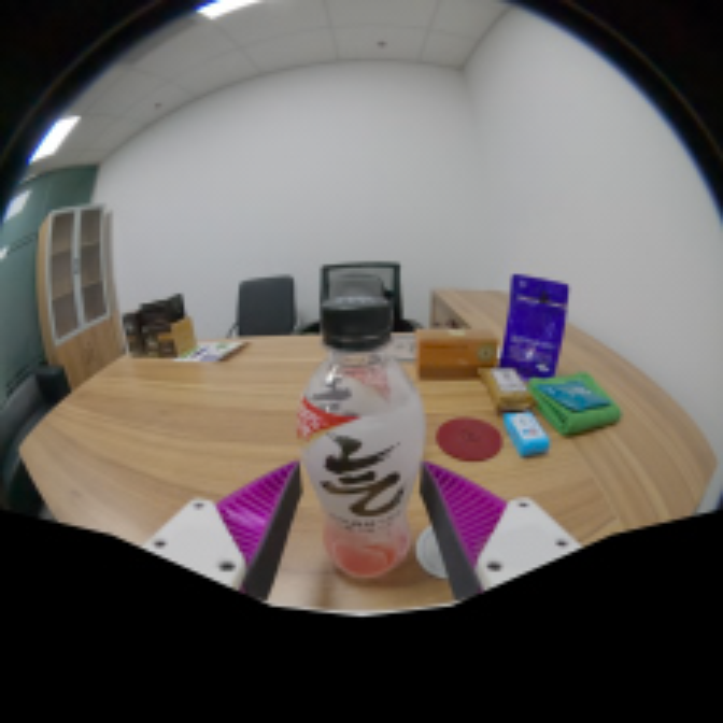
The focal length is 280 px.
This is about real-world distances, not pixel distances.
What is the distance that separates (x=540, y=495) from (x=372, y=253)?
1655mm

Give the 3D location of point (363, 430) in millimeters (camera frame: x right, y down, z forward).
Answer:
(0, 29, 116)

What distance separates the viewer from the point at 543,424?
1.162ft

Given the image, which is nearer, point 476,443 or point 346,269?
point 476,443

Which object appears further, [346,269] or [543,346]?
[346,269]

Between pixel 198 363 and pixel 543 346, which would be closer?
pixel 543 346

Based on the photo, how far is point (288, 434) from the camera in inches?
14.77

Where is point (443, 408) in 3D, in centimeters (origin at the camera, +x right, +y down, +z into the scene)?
(12.5, 7.3, 41.8)

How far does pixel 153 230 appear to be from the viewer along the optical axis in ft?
5.218

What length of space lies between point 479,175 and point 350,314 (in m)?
1.919

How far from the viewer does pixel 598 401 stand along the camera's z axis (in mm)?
323

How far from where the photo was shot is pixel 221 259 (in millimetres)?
1701

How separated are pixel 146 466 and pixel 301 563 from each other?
266mm

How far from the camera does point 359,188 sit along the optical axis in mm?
1515

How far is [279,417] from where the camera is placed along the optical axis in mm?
412

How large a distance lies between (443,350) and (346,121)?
1763 millimetres

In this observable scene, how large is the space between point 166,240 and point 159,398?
1893mm

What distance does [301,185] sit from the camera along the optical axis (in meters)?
1.511

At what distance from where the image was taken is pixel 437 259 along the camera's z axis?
166.2cm

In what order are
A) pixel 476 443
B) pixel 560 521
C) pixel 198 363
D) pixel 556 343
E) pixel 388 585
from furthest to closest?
pixel 198 363, pixel 556 343, pixel 476 443, pixel 560 521, pixel 388 585

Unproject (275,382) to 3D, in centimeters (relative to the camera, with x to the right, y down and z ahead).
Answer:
(-16.5, 4.2, 52.3)

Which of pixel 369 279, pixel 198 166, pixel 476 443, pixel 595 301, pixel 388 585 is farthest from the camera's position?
pixel 198 166

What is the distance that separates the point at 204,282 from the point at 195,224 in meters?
0.455
